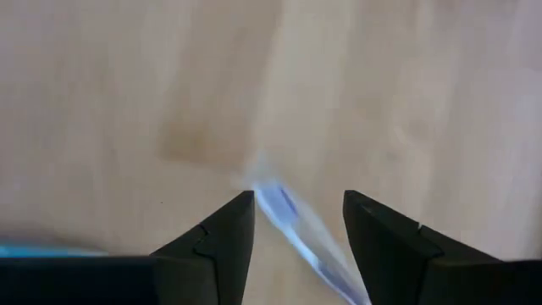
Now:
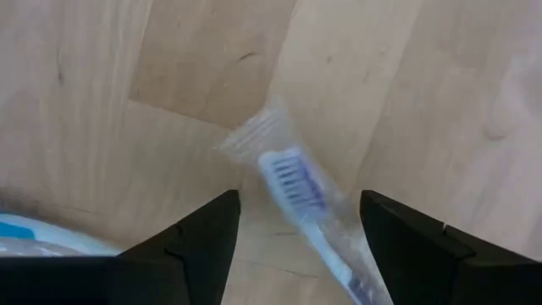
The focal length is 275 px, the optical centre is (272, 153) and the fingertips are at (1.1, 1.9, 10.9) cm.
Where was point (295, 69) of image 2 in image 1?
[270, 128]
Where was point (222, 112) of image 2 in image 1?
[225, 160]
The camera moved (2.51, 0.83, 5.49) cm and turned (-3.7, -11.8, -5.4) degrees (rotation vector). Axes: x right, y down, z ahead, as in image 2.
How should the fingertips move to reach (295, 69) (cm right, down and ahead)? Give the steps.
In image 1: (270, 128)
Lens distortion: small
Without the rotation = (270, 128) rotated by (3.7, 11.8, 5.4) degrees = (331, 112)
Shift in y = 112 - 69 = 43 px
Pixels from centre = 112 - 153 = -41 px
Depth = (focal length · move down - pixels from centre · move ahead) / shift = (275 · 0.83 - (-41) · 5.49) / 43 = (228.25 - (-225.09)) / 43 = 453.34 / 43 = 10.5 cm
Right of the camera = (x - centre x) · depth / focal length = (295 - 272) · 10.5 / 275 = 0.9 cm
Down from the camera = (y - centre y) · depth / focal length = (69 - 153) · 10.5 / 275 = -3.2 cm
Offset = (right, down, depth) - fingertips = (0.9, -3.2, 10.5) - (1.1, 1.9, 10.9) = (-0.2, -5.1, -0.4) cm
Would the fingertips close on that exact spot? no
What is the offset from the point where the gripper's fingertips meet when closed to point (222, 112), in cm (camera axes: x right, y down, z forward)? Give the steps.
In image 1: (225, 160)
Lens distortion: small
Without the rotation = (225, 160) rotated by (3.7, 11.8, 5.4) degrees = (282, 140)
Shift in x = 282 - 222 = 60 px
Pixels from centre = 282 - 272 = 10 px
Depth = (focal length · move right - pixels from centre · move ahead) / shift = (275 · 2.51 - 10 · 5.49) / 60 = (690.25 - 54.9) / 60 = 635.35 / 60 = 10.6 cm
Right of the camera = (x - centre x) · depth / focal length = (222 - 272) · 10.6 / 275 = -1.9 cm
Down from the camera = (y - centre y) · depth / focal length = (112 - 153) · 10.6 / 275 = -1.6 cm
Offset = (right, down, depth) - fingertips = (-1.9, -1.6, 10.6) - (1.1, 1.9, 10.9) = (-3.0, -3.5, -0.3) cm
Would the fingertips close on that exact spot? no
